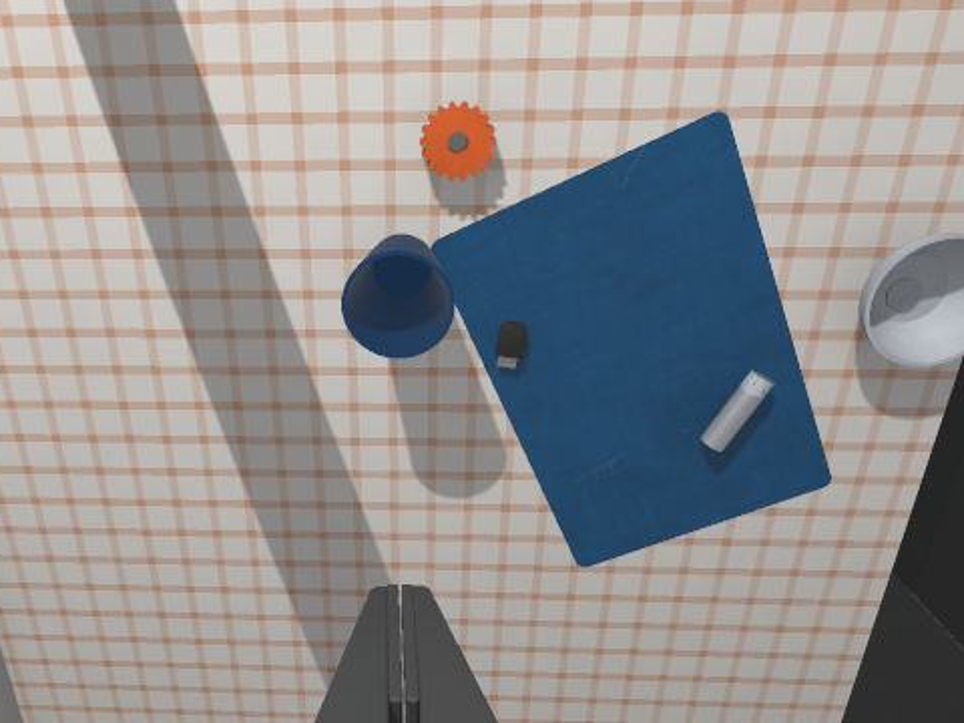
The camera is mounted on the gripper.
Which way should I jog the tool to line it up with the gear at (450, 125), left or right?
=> right
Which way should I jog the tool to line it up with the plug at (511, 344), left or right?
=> right
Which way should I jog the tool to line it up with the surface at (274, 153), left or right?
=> left
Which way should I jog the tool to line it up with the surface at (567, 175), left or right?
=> right
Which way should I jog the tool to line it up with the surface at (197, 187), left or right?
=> left
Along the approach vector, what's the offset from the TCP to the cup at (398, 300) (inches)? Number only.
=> 14.8
